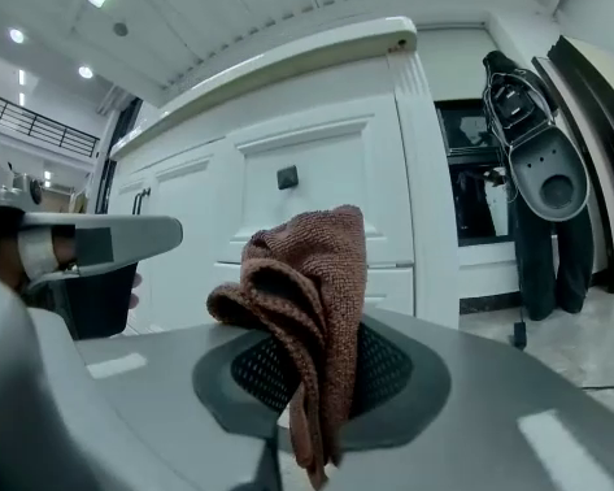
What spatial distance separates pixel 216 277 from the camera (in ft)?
1.056

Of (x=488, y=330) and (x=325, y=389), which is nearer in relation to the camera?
(x=325, y=389)

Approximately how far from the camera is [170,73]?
2046mm

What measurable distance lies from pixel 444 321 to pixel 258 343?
8.58 inches

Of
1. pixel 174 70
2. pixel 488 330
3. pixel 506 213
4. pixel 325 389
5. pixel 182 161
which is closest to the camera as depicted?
pixel 325 389

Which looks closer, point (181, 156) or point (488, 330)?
point (181, 156)

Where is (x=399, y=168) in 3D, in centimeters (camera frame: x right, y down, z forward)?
(11.0, -9.1, 20.5)

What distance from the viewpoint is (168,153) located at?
404mm

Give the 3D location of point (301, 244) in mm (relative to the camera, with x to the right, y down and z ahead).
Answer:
(-2, 0, 89)

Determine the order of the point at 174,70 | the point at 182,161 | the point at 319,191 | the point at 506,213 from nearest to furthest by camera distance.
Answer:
1. the point at 319,191
2. the point at 182,161
3. the point at 506,213
4. the point at 174,70

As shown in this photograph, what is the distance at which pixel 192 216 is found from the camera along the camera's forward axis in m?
0.358

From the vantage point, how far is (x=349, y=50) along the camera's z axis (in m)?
0.206

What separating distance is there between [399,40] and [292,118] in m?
0.209

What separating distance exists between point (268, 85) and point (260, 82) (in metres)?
0.016

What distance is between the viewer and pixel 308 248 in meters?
0.089

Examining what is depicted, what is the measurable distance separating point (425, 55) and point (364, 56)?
6.283ft

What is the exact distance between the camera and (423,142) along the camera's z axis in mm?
192

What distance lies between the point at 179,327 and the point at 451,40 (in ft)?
8.817

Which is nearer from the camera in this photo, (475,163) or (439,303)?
(439,303)

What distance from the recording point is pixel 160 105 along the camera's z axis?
2419mm

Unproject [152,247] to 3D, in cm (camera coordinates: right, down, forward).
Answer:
(-10.9, 0.5, 12.4)

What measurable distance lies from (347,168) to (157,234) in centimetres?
21.4

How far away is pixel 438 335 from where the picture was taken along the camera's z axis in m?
0.066
